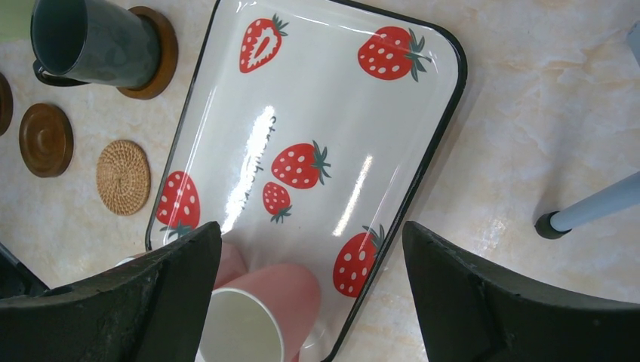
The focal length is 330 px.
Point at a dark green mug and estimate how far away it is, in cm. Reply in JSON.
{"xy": [94, 43], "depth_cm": 31.0}
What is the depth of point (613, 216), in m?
0.243
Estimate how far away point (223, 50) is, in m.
0.356
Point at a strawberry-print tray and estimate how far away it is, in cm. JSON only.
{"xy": [330, 78], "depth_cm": 31.5}
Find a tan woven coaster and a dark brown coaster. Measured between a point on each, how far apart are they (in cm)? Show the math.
Tan woven coaster: at (123, 179), depth ≈ 42.4 cm
Dark brown coaster: at (45, 126), depth ≈ 47.2 cm
Gap across the image ≈ 16.4 cm
Depth gap = 47.2 - 42.4 = 4.8 cm
Straight-line distance = √(gap across the image² + depth gap²) = √(16.4² + 4.8²) = 17.1 cm
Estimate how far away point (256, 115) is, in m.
0.347
